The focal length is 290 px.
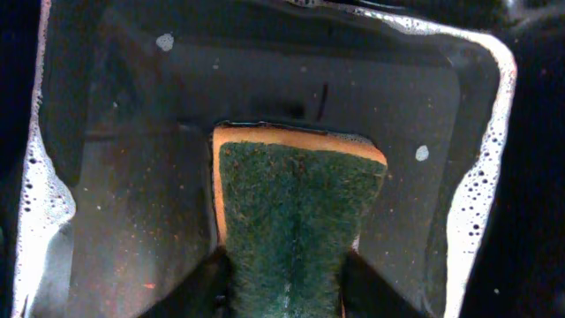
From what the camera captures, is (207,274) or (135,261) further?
(135,261)

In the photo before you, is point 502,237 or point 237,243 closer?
point 237,243

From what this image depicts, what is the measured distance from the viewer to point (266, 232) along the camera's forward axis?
8.0 cm

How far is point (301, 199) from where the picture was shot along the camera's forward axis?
0.079 meters

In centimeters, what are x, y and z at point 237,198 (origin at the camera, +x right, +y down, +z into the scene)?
(-1.3, 1.1, 7.8)

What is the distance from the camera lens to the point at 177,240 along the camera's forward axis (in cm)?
10.7

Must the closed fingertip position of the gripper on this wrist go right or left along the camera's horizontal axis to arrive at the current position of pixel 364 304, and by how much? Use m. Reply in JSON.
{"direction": "right", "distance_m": 0.020}

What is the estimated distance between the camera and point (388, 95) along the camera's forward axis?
4.17 inches

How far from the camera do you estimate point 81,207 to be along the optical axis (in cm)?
10.2

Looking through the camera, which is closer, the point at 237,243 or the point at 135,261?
the point at 237,243

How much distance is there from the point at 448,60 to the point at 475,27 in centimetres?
1.4

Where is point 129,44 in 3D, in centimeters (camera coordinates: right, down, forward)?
(-5.3, -3.9, 9.7)

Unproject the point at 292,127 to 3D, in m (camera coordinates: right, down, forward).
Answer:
(0.003, -0.012, 0.104)

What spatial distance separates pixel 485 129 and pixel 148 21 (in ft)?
0.425

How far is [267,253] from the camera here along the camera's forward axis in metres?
0.081

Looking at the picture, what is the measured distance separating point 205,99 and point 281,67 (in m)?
0.029

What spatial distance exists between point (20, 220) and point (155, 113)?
61 millimetres

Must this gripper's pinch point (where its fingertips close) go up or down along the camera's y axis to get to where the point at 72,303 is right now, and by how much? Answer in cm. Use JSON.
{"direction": "down", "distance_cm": 2.0}

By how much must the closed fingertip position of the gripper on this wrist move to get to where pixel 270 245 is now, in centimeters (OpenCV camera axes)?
(-0.3, -1.0, -1.5)

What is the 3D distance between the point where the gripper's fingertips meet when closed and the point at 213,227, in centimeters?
3.0

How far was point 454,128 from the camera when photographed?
10.9 centimetres

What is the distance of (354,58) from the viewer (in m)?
0.103

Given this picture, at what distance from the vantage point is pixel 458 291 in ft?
0.387

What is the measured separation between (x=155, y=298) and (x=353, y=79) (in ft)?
0.363
